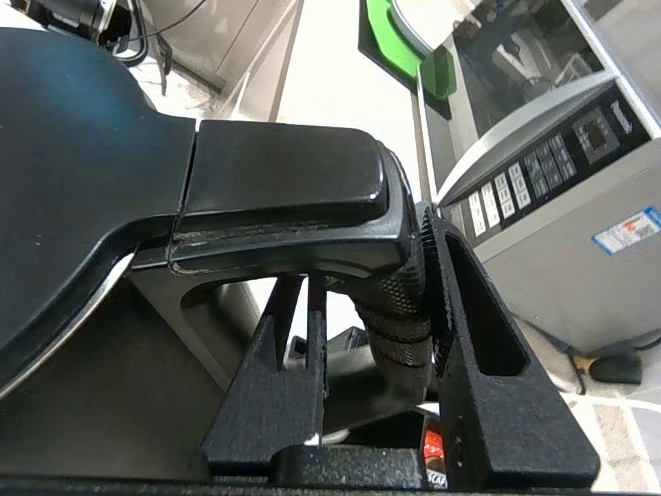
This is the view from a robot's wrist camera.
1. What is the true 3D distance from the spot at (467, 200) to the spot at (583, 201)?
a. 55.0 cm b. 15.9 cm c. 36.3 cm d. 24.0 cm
b. 15.9 cm
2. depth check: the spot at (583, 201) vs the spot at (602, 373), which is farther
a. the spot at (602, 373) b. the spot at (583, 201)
a. the spot at (602, 373)
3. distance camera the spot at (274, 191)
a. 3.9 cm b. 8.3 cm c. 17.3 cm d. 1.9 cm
b. 8.3 cm
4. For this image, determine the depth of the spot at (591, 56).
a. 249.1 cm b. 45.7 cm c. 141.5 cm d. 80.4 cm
b. 45.7 cm
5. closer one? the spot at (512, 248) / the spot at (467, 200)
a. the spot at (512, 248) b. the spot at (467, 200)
a. the spot at (512, 248)
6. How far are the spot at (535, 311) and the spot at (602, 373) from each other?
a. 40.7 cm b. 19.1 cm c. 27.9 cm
b. 19.1 cm
